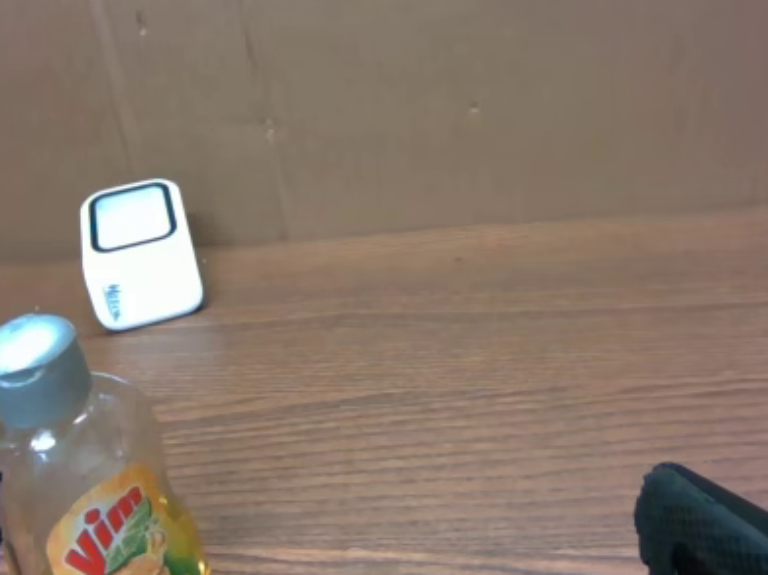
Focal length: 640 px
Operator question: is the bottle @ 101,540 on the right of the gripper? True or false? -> False.
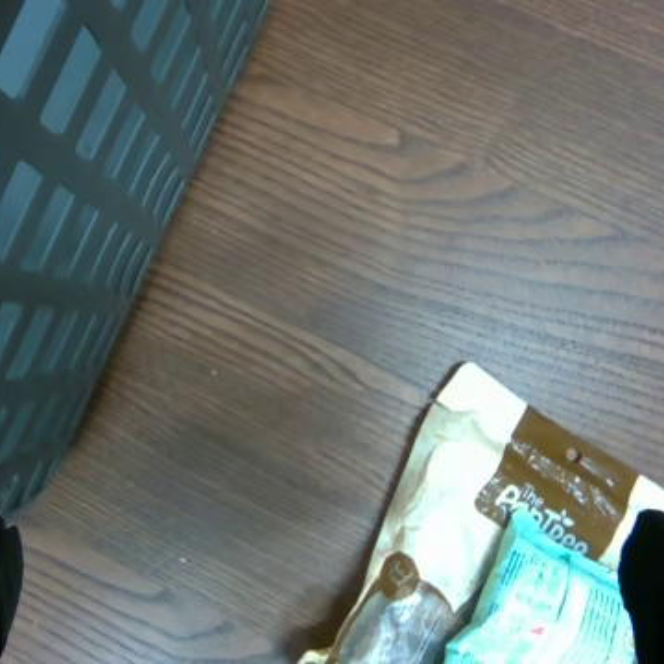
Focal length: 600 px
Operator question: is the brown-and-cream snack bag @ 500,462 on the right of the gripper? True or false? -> True.
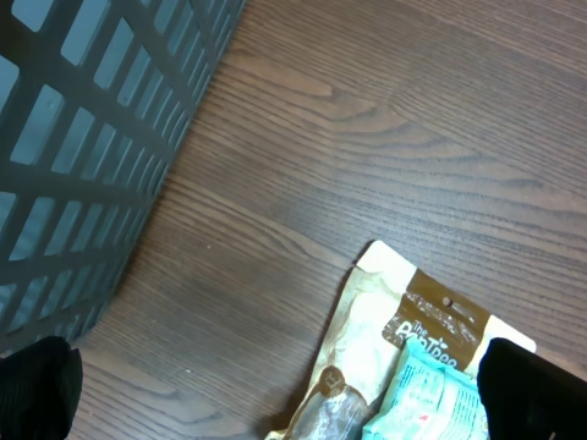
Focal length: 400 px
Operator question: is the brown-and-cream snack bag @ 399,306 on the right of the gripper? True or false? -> True.
